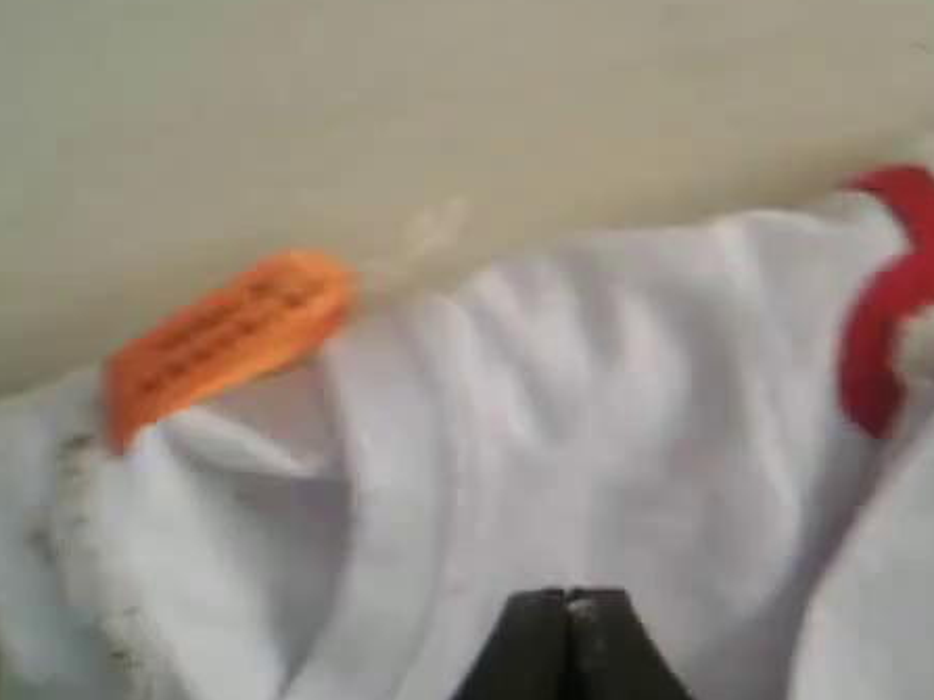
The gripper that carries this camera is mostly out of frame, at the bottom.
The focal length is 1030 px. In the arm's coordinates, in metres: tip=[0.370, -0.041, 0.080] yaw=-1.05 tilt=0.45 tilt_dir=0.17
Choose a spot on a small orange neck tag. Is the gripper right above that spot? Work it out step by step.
Small orange neck tag: at (226, 337)
Where the gripper would land: (493, 584)
Gap right in the picture ≈ -0.048 m
Gap up in the picture ≈ 0.046 m
Picture right, in the arm's axes = (cos(yaw), sin(yaw)) = (cos(-1.05), sin(-1.05)) = (0.498, -0.867)
Picture up, in the arm's axes = (-sin(yaw), cos(yaw)) = (0.867, 0.498)
Move = gap right × picture right + gap up × picture up = -0.048 × (0.498, -0.867) + 0.046 × (0.867, 0.498) = (0.016, 0.065) m
New position = tip + move = (0.370, -0.041) + (0.016, 0.065) = (0.386, 0.024) m
Distance to move = √(0.016² + 0.065²) = 0.067 m
Lined up (within 0.02 m)? 0.067 ≥ 0.02, so no
